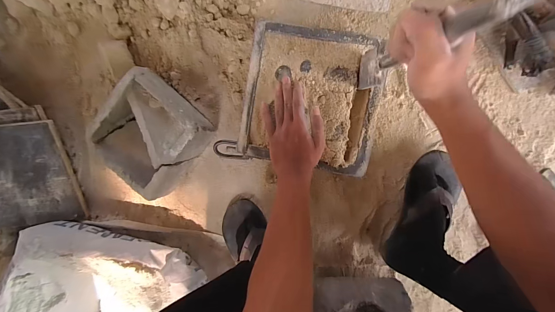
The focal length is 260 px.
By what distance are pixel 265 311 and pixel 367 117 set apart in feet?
1.131

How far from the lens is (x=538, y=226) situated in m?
0.249

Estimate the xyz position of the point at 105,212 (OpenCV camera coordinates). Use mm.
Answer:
(-445, 147, 669)

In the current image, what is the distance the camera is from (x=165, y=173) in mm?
529

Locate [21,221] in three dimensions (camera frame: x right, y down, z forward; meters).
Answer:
(-0.600, 0.155, 0.607)

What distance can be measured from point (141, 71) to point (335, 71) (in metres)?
0.381

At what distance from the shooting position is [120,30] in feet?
1.909

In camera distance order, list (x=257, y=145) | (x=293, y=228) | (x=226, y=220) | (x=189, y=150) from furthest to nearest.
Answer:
(x=226, y=220), (x=189, y=150), (x=257, y=145), (x=293, y=228)

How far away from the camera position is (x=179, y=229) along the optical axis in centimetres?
64.1

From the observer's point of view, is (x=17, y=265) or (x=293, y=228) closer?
(x=293, y=228)

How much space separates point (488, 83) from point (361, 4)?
30.8cm

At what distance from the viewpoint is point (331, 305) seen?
19.84 inches

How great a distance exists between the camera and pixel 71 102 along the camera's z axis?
0.679 meters

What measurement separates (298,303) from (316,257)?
37.3cm

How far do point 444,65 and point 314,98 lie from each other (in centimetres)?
24.1

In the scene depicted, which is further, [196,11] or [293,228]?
[196,11]

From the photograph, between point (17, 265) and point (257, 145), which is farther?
point (17, 265)

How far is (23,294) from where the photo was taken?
0.587 metres

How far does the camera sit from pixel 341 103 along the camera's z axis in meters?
0.449

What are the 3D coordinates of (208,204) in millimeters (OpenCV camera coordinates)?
(-166, 116, 624)

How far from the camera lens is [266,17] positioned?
0.566m

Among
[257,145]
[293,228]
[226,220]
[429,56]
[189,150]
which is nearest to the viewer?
[429,56]

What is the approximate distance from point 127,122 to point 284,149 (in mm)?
388
